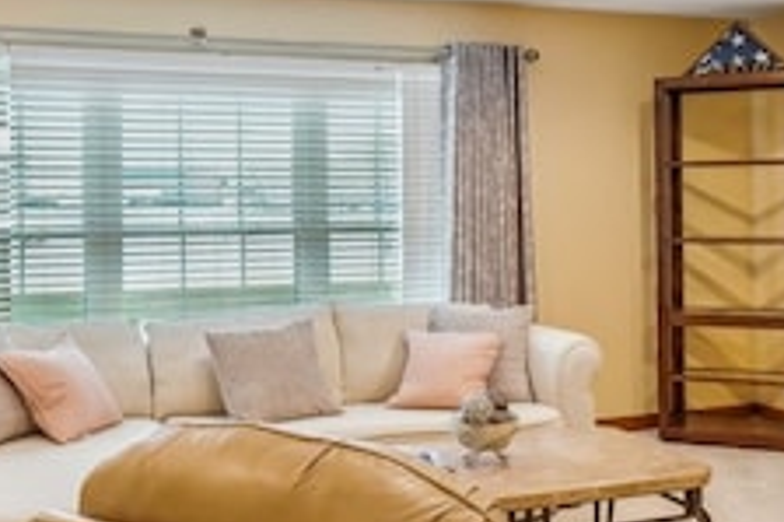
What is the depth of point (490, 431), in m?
3.36
